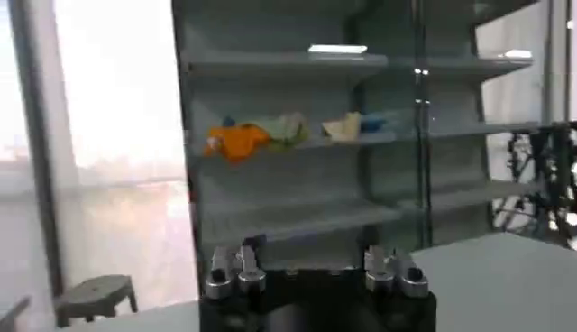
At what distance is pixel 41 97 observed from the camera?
56.09 inches

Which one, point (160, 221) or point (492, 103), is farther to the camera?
point (492, 103)

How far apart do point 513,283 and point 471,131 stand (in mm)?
1133

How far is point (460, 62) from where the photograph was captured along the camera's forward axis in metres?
1.429

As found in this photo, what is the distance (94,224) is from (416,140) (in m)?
1.620

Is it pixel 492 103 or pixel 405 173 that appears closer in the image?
pixel 405 173

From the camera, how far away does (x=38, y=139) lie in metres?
1.429

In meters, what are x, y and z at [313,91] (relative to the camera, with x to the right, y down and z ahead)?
(0.129, -0.424, 1.617)

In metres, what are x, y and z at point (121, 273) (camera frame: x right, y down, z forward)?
(-0.885, 0.546, 1.552)

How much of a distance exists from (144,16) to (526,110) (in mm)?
2508

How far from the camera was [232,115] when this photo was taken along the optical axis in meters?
1.492

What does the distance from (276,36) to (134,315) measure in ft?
4.529

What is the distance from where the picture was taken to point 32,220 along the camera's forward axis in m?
1.455

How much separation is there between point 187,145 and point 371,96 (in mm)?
1004

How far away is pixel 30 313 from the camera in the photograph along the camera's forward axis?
1476 millimetres

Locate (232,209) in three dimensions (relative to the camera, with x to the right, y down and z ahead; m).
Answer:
(-0.288, 0.201, 1.497)

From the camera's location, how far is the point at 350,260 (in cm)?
167.5

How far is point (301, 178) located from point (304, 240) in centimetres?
33.3

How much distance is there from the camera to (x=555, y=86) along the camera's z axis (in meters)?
1.927

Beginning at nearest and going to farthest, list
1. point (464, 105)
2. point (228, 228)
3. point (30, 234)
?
point (228, 228) < point (30, 234) < point (464, 105)

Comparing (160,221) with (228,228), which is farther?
(160,221)

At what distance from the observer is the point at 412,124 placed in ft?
4.255

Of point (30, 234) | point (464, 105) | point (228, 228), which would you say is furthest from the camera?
point (464, 105)
